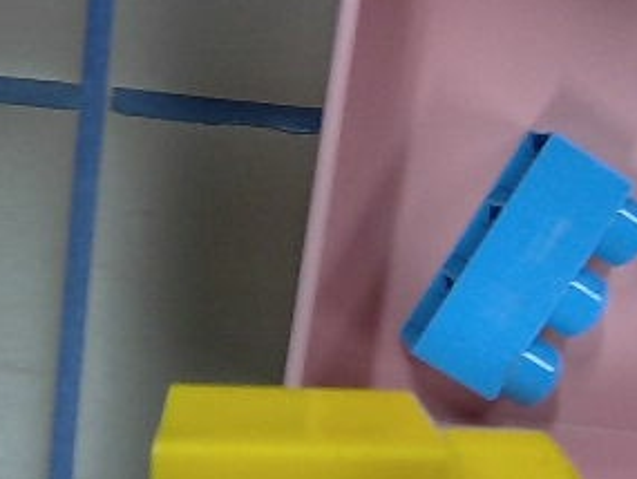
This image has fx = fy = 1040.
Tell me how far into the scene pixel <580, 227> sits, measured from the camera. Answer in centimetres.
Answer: It's about 38.2 centimetres away.
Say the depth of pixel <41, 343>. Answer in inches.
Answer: 15.9 inches from the camera.
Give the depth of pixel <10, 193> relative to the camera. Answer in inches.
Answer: 15.7 inches from the camera.
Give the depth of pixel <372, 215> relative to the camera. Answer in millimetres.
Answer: The depth is 409 millimetres.
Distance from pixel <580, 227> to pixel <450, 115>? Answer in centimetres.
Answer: About 6.8 centimetres, straight-line.
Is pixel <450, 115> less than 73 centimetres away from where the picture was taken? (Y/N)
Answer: Y
